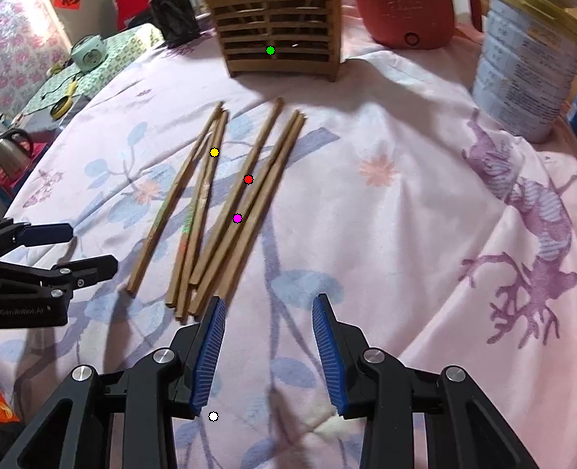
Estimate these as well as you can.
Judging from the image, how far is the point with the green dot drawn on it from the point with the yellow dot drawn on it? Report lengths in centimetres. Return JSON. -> {"answer_cm": 15.0}
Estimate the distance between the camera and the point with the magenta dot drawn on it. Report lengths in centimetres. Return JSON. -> {"answer_cm": 19.8}
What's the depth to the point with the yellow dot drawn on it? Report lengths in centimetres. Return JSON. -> {"answer_cm": 23.7}
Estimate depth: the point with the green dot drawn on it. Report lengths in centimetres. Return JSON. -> {"answer_cm": 27.0}
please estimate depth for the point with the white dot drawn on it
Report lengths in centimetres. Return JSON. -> {"answer_cm": 13.3}
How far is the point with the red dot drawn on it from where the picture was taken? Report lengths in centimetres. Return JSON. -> {"answer_cm": 22.0}
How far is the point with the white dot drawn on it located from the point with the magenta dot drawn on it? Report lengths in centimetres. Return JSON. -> {"answer_cm": 13.4}
